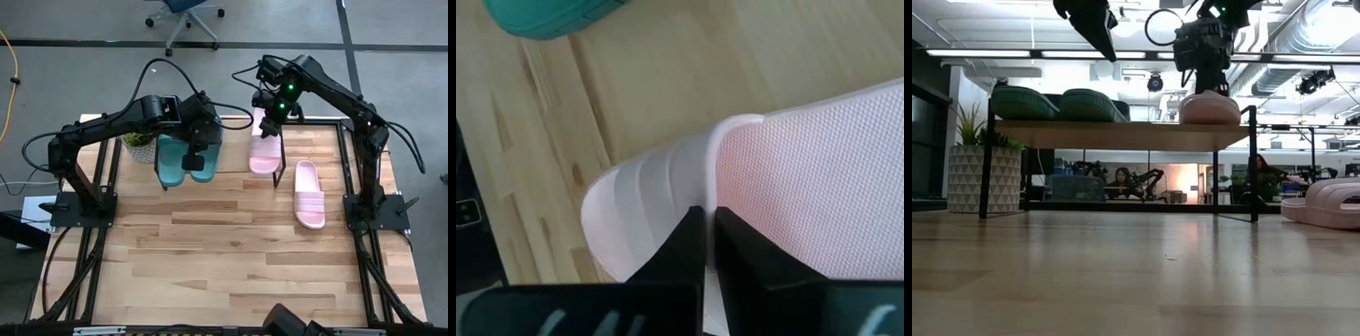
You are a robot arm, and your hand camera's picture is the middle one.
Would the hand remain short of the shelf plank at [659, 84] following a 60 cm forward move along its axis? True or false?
false
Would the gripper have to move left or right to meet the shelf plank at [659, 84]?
left
